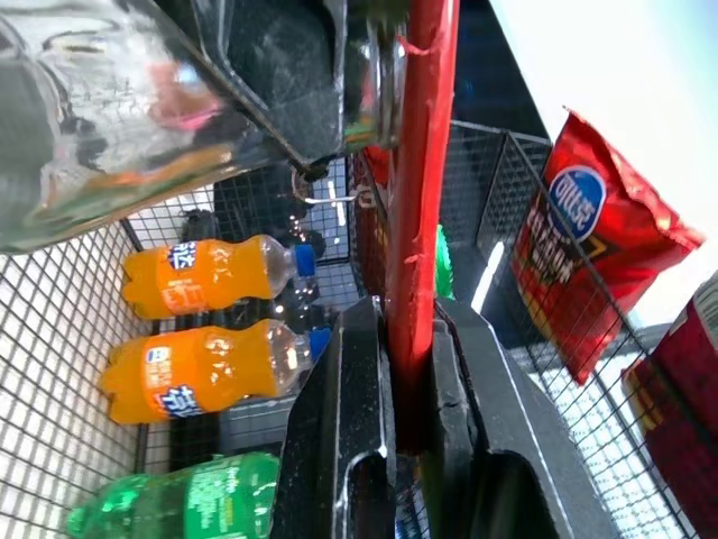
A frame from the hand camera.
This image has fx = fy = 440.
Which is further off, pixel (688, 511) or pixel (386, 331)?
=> pixel (688, 511)
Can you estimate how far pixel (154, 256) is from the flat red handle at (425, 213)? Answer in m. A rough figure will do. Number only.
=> 0.34
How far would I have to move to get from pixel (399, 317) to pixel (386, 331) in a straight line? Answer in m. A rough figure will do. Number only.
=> 0.01
